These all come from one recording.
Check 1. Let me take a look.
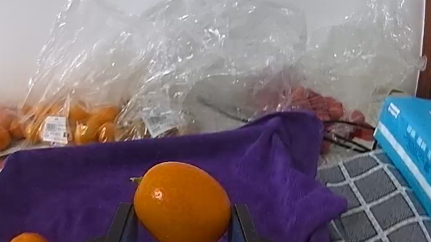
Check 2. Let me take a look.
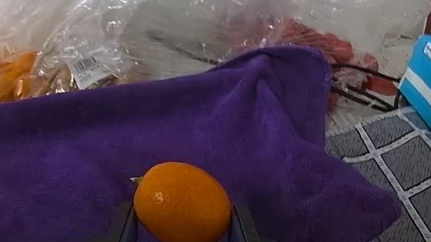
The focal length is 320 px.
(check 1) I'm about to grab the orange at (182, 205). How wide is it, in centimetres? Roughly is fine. Something like 3 centimetres.
